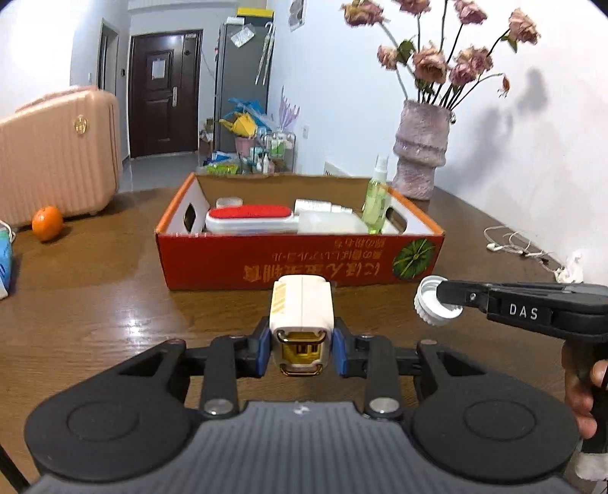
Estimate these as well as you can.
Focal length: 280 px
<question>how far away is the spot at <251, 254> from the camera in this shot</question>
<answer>27.7cm</answer>
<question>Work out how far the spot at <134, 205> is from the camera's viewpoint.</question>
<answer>48.2cm</answer>
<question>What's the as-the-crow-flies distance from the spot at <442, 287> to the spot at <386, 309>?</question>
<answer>11.3cm</answer>
